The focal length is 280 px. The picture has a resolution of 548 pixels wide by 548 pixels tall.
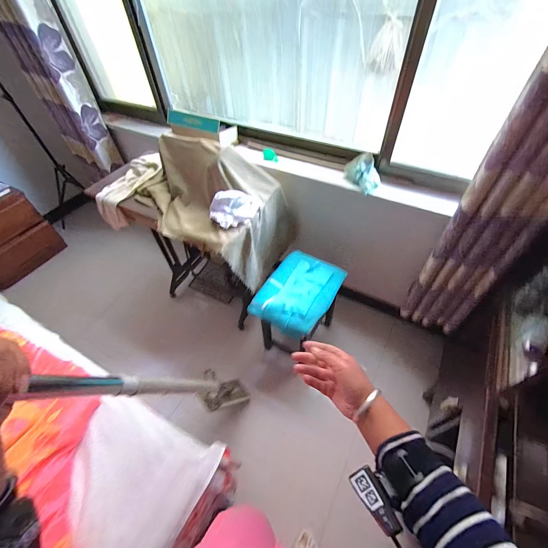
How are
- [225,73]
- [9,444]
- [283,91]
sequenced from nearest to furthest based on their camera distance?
[9,444]
[283,91]
[225,73]

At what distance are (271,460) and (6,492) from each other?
1.19 m

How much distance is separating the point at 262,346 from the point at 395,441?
1.22 m

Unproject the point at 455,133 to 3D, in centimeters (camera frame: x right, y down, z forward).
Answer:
(95.8, -73.9, 145.4)

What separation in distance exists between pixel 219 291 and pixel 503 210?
4.994ft

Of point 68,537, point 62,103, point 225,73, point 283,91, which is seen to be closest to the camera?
point 68,537

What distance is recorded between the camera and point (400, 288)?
1.49m

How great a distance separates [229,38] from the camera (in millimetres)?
1927

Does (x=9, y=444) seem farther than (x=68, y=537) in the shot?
Yes

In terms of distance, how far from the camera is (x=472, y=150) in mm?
1428

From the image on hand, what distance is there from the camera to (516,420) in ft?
1.96

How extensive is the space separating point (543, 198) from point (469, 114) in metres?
0.88

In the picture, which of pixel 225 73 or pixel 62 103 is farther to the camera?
pixel 225 73

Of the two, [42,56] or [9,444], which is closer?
[9,444]

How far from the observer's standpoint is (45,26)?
1351mm

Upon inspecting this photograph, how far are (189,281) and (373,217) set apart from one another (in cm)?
121.7

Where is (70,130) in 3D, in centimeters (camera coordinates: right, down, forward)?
(-125.0, -87.7, 169.0)

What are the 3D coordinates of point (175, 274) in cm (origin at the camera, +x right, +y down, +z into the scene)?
(-63.2, 0.6, 177.8)

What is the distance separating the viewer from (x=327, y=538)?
1.03 metres

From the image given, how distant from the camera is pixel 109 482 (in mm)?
757

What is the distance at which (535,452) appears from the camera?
1.894ft

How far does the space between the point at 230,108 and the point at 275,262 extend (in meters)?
1.51

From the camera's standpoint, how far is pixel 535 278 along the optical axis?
2.791ft
